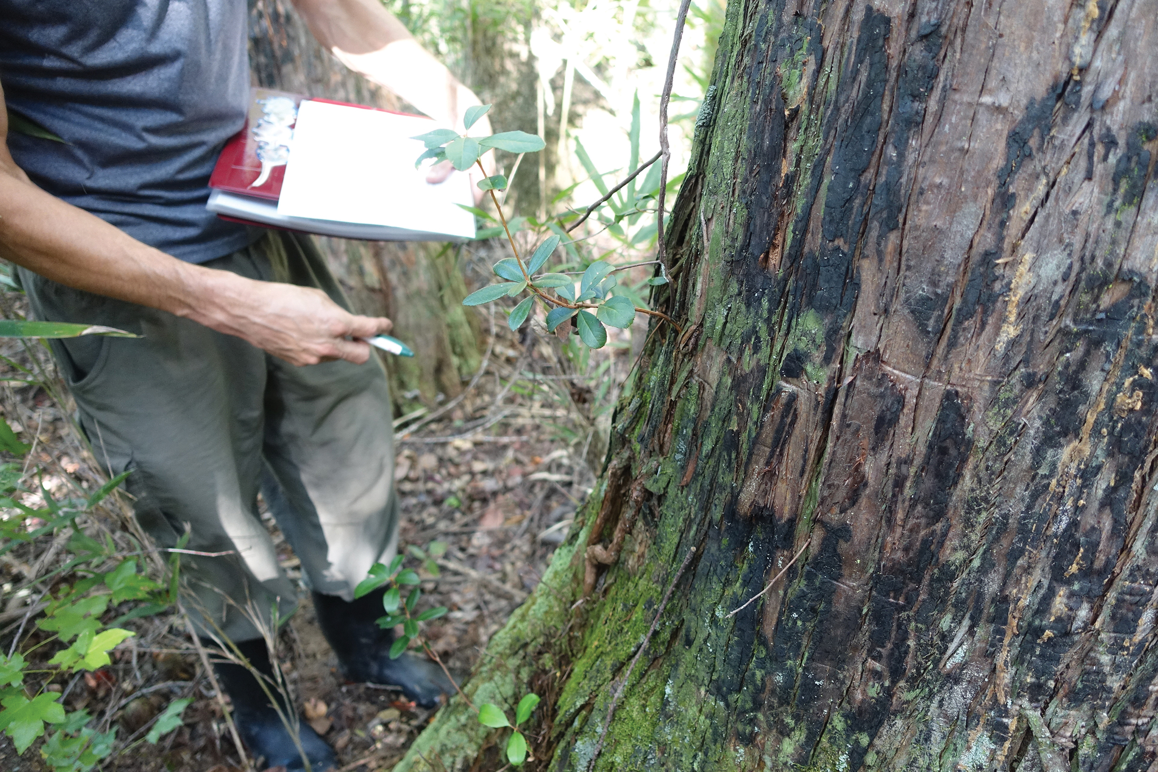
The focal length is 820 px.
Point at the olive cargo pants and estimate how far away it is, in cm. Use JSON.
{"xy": [237, 440], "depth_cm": 121.7}
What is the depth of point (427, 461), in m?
2.11
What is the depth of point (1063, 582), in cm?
69.4
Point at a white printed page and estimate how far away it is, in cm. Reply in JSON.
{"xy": [368, 172], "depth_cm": 110.0}
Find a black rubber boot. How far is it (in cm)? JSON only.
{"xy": [375, 650], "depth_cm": 148.9}
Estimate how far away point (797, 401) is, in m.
0.72
